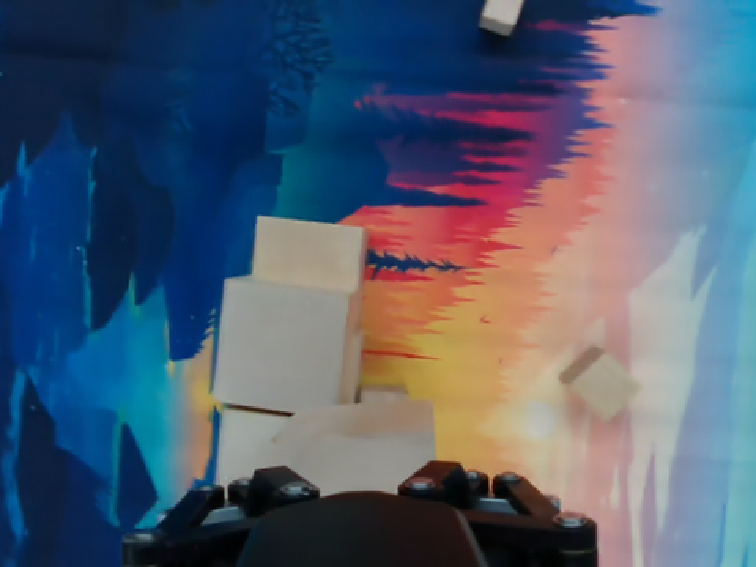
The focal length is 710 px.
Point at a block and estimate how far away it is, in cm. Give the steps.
Pixel: (306, 252)
Opposite edges: (253, 248), (365, 260)
Apparent size = sqrt((365 - 253)^2 + (260 - 248)^2) = 113 px
Real size: about 6.2 cm
Depth = focal length * real size / apparent size = 710 * 6.2 / 113 = 39.0 cm
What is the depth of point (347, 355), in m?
0.35
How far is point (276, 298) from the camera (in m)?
0.33
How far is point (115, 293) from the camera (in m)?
0.46
